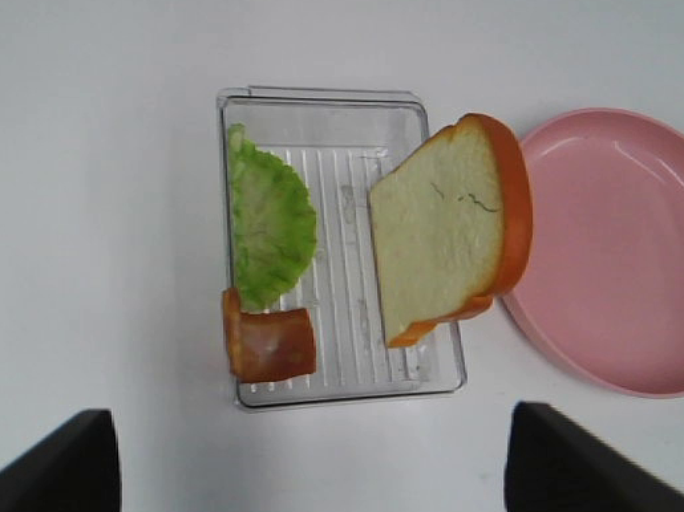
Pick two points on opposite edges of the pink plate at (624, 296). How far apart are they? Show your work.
Physical size ≈ 20.3 cm
Opposite edges: (621, 110), (621, 390)
Apparent size = 390 - 110 = 280 px
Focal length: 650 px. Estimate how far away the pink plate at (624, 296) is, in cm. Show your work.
Distance = focal length · physical size / apparent size = 650 · 20.3 / 280 = 47.1 cm
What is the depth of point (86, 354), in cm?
37.6
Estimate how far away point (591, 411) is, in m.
0.442
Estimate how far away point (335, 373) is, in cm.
40.7
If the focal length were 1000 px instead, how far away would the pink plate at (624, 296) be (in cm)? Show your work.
Distance = focal length · physical size / apparent size = 1000 · 20.3 / 280 = 72.5 cm
